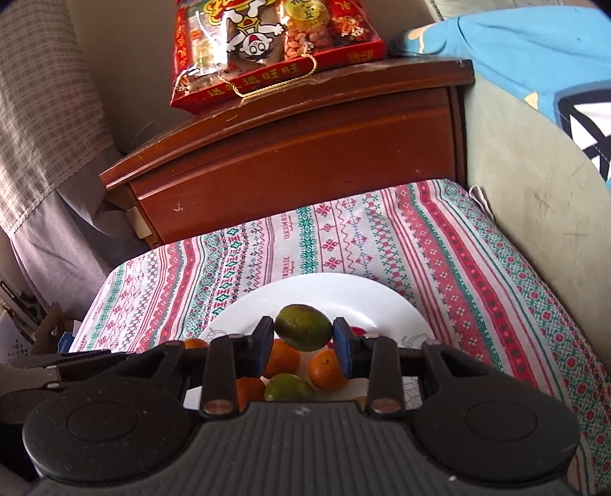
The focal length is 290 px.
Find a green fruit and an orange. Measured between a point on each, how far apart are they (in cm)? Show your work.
Green fruit: pixel (304, 327), depth ≈ 13.3 cm
Orange: pixel (285, 359), depth ≈ 19.1 cm
Difference across the image ≈ 4.0 cm
Depth difference = 19.1 − 13.3 = 5.8 cm
Straight-line distance = √(difference across the image² + depth difference²) = √(4.0² + 5.8²) = 7.0 cm
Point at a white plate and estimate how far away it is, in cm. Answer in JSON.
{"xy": [367, 305], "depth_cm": 22.4}
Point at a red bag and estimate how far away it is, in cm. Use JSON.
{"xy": [234, 49], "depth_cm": 37.7}
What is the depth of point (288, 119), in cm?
28.6
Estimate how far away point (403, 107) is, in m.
0.27
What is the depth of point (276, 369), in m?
0.19
